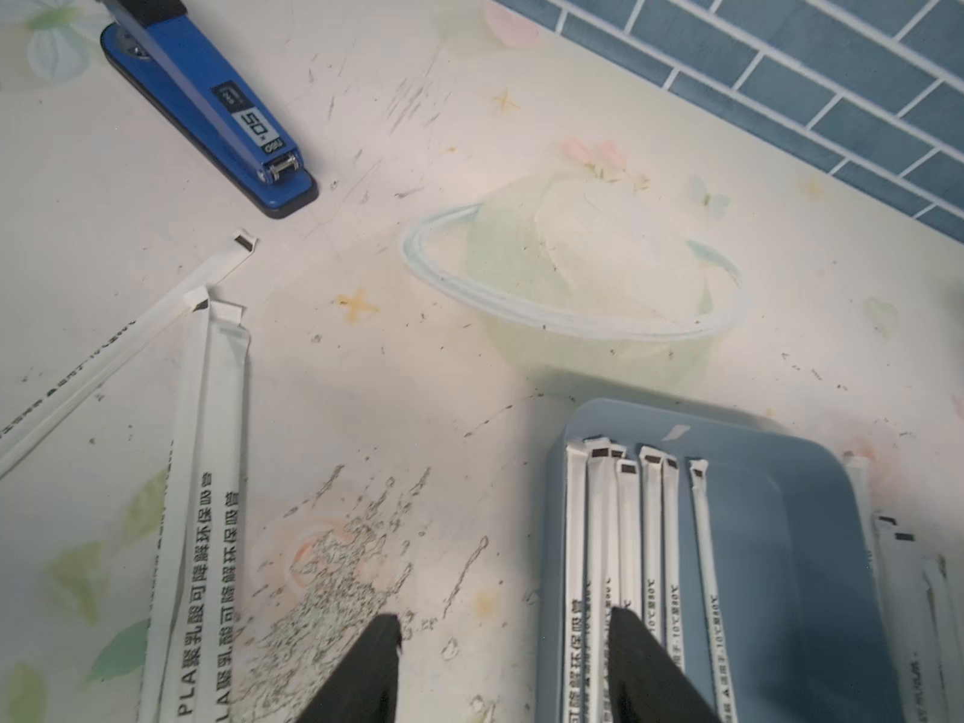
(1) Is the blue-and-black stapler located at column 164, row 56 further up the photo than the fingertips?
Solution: yes
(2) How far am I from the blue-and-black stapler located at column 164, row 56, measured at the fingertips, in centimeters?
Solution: 29.7 cm
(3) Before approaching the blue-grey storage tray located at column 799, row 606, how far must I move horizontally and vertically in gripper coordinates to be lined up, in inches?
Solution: right: 7.2 in / down: 5.4 in
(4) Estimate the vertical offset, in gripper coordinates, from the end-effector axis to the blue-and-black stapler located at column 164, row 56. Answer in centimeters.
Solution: up: 13.7 cm
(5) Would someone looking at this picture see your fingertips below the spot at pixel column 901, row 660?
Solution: no
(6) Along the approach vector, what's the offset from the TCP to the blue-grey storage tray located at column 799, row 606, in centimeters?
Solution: 10.2 cm
